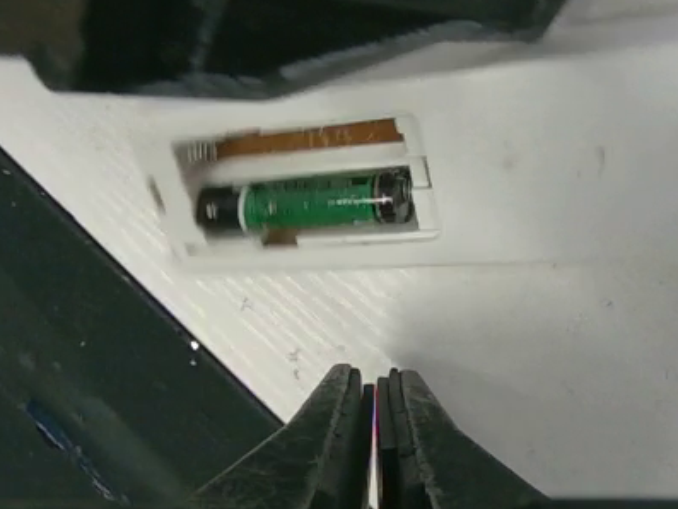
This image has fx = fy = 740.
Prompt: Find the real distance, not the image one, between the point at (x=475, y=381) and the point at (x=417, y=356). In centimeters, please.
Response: About 1.4 centimeters apart.

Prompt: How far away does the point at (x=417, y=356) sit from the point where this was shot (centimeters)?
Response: Somewhere near 16.4 centimeters.

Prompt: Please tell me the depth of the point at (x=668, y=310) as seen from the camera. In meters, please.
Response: I'd estimate 0.138 meters.

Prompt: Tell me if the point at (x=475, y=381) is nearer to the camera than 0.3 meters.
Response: Yes

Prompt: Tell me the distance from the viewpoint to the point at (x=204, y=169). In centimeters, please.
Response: 17.1 centimeters.

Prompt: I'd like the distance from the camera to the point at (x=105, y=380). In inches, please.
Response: 8.0 inches, roughly.

